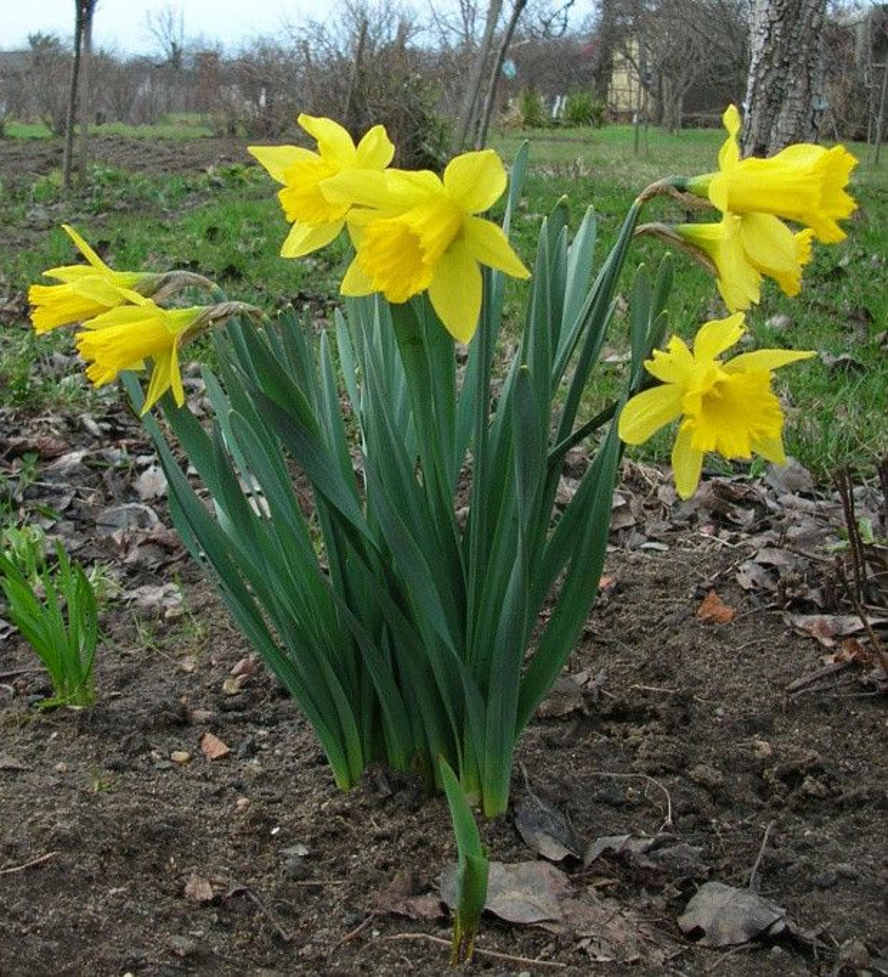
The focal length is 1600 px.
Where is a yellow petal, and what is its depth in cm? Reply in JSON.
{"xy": [381, 189], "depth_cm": 62.9}
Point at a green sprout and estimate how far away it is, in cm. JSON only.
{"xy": [466, 870], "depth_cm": 64.9}
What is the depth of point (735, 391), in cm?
66.1
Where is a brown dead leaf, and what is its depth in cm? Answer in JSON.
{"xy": [516, 891], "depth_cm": 73.1}
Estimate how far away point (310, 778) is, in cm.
84.3
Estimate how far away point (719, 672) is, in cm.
94.8
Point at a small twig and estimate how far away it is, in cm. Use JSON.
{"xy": [480, 951], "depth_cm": 70.3}
